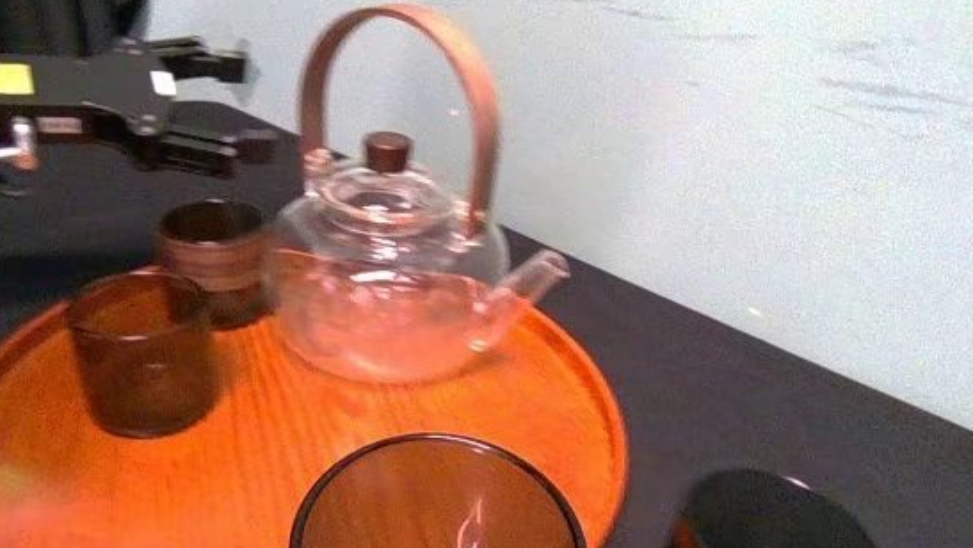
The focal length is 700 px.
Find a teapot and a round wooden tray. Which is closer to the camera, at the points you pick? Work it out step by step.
Teapot: pixel (390, 287), depth ~ 36.1 cm
Round wooden tray: pixel (109, 545), depth ~ 28.8 cm
Depths: 28.8 < 36.1
Closer to the camera: round wooden tray
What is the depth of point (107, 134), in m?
0.376
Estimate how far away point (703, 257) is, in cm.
48.9
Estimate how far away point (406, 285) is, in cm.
36.1
